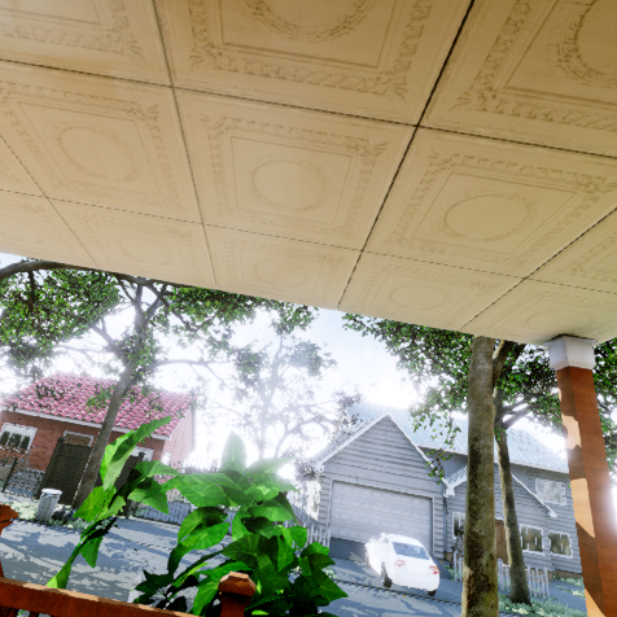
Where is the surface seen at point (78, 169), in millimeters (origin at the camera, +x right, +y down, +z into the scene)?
(-1272, -773, 2154)

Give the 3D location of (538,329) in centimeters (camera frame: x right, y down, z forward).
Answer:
(172, 14, 326)

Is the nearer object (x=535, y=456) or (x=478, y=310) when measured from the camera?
(x=478, y=310)

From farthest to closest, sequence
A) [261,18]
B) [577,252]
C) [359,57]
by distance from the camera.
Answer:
1. [577,252]
2. [359,57]
3. [261,18]

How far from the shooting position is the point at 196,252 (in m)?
2.86

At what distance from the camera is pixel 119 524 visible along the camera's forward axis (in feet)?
54.6

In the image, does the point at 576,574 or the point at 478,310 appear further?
the point at 576,574

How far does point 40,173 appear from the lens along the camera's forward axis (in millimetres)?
2228

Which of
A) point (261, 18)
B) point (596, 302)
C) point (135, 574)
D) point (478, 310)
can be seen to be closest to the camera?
point (261, 18)

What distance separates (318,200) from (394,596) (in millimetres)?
15393

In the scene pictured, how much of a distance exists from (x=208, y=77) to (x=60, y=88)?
70cm

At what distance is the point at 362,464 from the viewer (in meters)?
22.0

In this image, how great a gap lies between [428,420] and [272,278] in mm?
34341

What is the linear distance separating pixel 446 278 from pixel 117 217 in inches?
85.0

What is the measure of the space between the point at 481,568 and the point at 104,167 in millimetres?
8128

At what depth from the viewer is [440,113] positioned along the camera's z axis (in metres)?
1.56

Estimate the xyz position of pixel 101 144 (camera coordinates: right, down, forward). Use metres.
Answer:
(-1.04, -0.82, 1.95)

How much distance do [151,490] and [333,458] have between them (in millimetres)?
20094

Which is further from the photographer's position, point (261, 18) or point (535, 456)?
point (535, 456)

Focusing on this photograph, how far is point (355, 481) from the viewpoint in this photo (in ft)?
71.0

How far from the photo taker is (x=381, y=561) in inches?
624

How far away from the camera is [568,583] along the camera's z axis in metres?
25.8

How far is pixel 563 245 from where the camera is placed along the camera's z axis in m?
2.25
